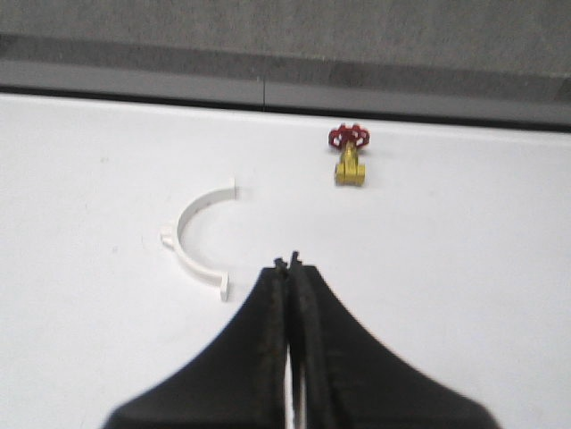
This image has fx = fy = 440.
In this image, the depth of point (126, 390) is roughly 35.9 centimetres.
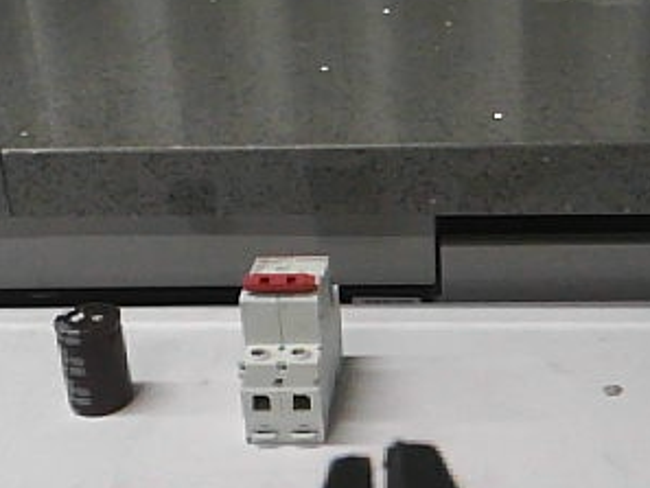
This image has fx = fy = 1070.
In this image, the depth of point (405, 226) is roughly 58.4 centimetres.
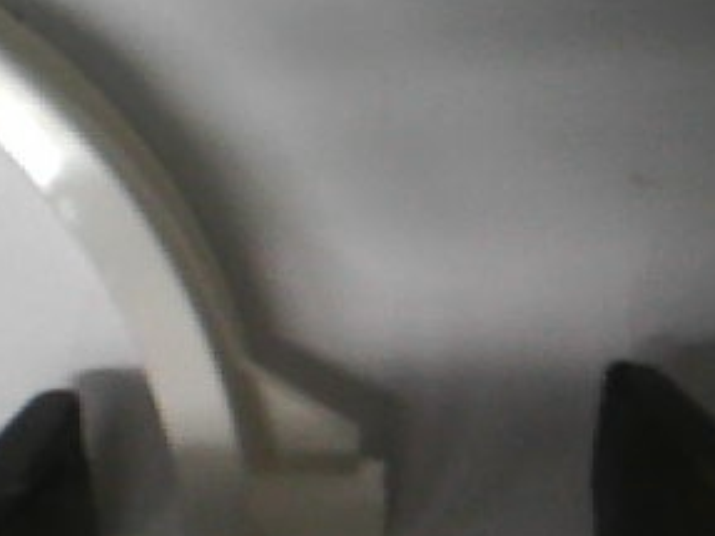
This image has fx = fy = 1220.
In this image, the depth of point (175, 507) is roughly 13.2 centimetres.
